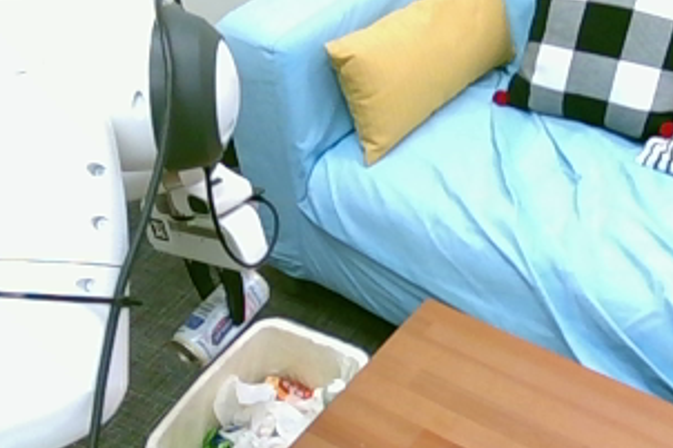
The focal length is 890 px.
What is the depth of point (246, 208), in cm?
106.9
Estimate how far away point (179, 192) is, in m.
1.050
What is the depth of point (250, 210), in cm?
107.1
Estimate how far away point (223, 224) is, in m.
1.048
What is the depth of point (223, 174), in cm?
107.5
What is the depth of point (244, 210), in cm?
106.6
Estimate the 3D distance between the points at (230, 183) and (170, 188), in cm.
10.2
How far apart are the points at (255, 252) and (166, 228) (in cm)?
14.9
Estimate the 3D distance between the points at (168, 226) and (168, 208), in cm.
7.5
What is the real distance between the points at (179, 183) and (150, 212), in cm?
19.7
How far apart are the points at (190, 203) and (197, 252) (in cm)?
9.4
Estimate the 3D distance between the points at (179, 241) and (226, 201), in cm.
13.3
